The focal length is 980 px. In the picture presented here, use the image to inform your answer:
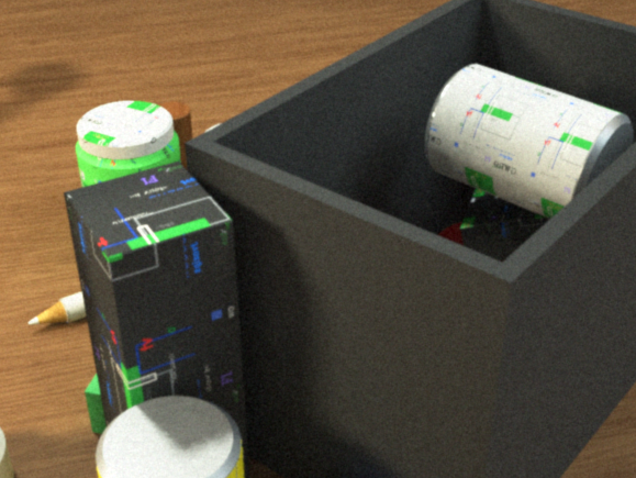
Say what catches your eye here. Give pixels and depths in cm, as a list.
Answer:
- box (159,291): 49.8 cm

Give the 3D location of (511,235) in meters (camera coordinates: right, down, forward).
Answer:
(0.126, -0.002, 0.640)

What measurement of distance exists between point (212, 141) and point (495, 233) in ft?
0.692

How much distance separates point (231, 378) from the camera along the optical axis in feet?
1.820

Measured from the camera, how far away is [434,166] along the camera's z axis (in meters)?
0.636

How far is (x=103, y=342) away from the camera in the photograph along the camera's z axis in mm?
544

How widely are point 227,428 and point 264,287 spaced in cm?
8.2

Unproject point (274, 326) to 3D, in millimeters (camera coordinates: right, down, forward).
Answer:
(-25, 50, 554)

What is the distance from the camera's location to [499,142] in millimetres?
591

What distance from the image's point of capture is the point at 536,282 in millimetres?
452

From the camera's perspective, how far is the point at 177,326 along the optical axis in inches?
20.29

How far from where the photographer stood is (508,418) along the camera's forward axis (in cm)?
49.2

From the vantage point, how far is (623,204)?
0.516 m
